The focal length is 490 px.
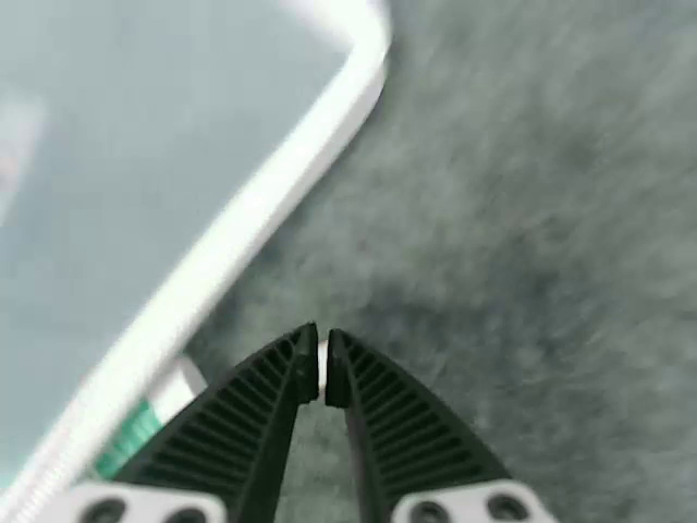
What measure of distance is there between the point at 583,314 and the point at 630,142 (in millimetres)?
62

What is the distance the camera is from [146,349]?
0.125m

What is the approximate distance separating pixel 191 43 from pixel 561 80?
0.134 meters

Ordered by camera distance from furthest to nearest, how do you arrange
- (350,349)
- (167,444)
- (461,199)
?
(461,199), (350,349), (167,444)

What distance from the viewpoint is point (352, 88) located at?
0.146m

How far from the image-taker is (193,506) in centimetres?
7.2

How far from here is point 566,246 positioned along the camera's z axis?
16.3 cm

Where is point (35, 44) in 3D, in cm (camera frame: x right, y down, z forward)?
(-12.1, -8.2, 18.4)

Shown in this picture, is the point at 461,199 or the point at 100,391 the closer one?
the point at 100,391

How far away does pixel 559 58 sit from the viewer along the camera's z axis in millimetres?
175

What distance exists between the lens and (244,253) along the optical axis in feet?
0.432

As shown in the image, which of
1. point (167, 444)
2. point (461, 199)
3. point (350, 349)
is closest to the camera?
point (167, 444)

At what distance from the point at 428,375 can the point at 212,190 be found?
3.79 inches

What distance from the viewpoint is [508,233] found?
165 millimetres

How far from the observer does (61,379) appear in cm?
16.0

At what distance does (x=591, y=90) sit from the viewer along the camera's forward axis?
0.173m

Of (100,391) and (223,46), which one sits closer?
(100,391)

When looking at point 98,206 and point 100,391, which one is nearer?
point 100,391

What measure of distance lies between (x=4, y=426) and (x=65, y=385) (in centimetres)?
2.3

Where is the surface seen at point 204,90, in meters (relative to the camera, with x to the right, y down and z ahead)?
(-0.056, -0.062, 0.178)

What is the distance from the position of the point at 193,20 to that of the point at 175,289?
0.369 ft

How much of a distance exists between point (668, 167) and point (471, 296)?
3.19 inches

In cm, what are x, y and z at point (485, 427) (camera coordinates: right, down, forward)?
(3.9, 5.2, 15.3)
